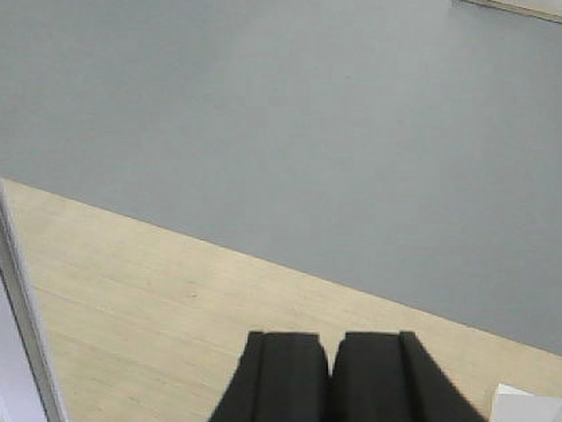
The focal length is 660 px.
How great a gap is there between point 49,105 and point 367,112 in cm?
86.4

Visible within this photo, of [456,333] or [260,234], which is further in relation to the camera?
[260,234]

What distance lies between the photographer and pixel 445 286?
4.661ft

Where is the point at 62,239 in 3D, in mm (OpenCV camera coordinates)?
(-457, 60, 1438)

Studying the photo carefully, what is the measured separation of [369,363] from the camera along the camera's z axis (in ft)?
0.330

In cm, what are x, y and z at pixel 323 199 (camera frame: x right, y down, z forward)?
(10.1, -2.9, 160.4)

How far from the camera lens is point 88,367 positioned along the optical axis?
47.77 inches

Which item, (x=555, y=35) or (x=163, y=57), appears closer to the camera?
(x=163, y=57)

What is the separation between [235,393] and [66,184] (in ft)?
5.182

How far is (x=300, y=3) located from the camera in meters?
2.358

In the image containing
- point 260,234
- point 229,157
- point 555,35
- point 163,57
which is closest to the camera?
point 260,234

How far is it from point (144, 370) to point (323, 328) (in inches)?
13.51

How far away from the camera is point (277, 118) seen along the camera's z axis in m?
1.835

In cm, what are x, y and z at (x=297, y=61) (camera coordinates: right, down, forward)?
(5.1, -47.0, 206.6)

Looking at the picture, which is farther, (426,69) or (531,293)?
(426,69)

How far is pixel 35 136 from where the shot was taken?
5.643ft

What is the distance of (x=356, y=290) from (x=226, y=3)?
1334 millimetres

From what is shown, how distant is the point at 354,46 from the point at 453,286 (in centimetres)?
103.0

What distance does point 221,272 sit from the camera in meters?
1.388

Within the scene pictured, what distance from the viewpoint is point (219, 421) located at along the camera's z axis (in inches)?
3.53

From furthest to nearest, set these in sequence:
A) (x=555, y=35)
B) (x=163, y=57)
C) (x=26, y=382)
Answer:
(x=555, y=35) → (x=163, y=57) → (x=26, y=382)

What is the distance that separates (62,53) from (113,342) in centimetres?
109.7

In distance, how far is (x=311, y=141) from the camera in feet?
5.802
